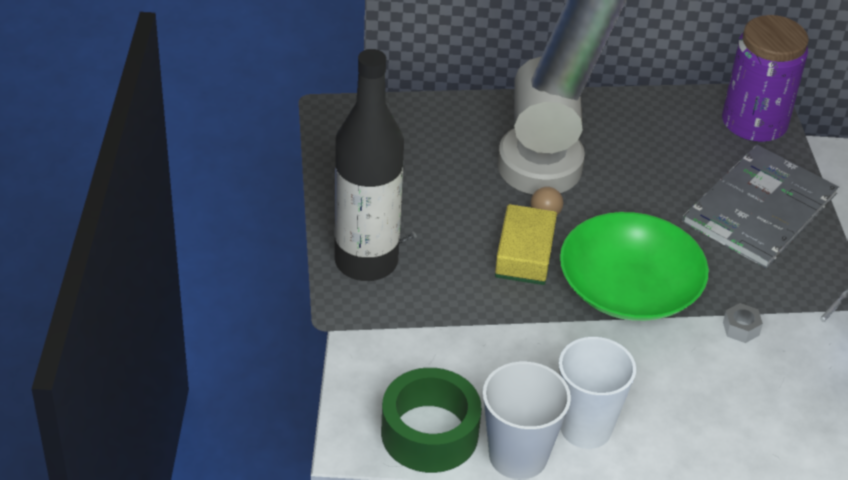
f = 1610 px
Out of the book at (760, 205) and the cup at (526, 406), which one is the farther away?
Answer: book
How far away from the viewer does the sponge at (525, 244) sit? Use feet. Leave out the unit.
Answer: 6.2
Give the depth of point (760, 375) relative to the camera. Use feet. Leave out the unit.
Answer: 5.9
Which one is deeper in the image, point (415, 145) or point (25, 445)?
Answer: point (25, 445)
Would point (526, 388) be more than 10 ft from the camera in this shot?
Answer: No
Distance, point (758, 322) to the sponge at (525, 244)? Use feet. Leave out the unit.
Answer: 0.9
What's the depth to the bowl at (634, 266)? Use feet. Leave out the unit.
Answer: 6.3
